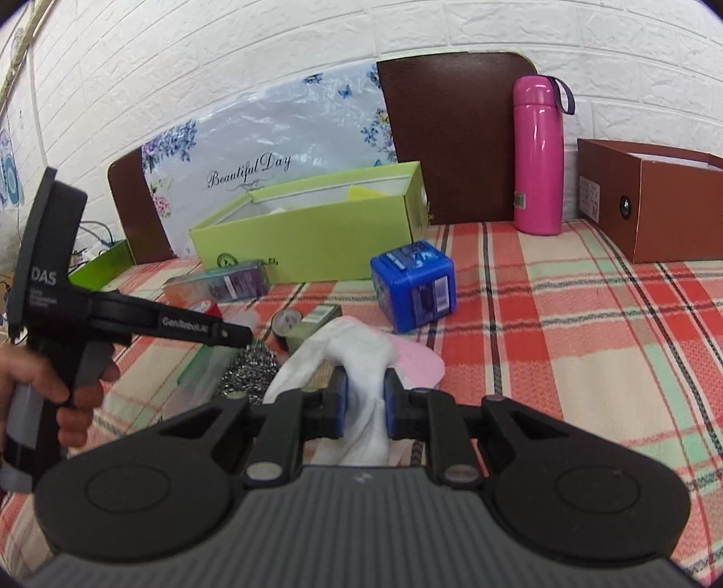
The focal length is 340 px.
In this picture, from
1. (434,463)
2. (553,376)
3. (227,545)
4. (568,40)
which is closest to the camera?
(227,545)

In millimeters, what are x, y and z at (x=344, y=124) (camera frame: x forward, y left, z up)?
(427, 27, 238)

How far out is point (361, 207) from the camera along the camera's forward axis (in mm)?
316

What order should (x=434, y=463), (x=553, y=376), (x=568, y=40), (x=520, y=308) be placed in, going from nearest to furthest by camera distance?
(x=434, y=463)
(x=553, y=376)
(x=520, y=308)
(x=568, y=40)

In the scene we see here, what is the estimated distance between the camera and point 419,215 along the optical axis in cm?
38.2

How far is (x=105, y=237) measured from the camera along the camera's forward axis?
0.687m

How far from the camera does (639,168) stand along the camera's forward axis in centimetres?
21.9

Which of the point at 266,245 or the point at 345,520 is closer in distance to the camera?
the point at 345,520

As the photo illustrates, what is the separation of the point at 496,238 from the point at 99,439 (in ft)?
1.555

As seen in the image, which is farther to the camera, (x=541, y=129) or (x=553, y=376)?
(x=541, y=129)

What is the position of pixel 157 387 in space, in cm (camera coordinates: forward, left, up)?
(26.9, 19.6, -8.9)

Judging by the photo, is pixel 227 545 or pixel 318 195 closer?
pixel 227 545

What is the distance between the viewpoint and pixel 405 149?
1.409ft

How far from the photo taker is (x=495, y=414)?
0.261ft

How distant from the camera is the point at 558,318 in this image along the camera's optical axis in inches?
9.65

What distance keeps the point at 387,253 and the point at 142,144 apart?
599mm

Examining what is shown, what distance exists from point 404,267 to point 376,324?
6.3 centimetres

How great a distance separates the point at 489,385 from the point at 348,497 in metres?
0.184

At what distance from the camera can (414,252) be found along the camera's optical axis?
28.3 cm

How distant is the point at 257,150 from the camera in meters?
0.475

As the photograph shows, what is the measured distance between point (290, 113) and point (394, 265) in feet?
1.049

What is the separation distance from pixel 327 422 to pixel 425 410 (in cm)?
2.9

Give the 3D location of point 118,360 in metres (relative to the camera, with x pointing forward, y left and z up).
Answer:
(0.325, 0.298, -0.080)
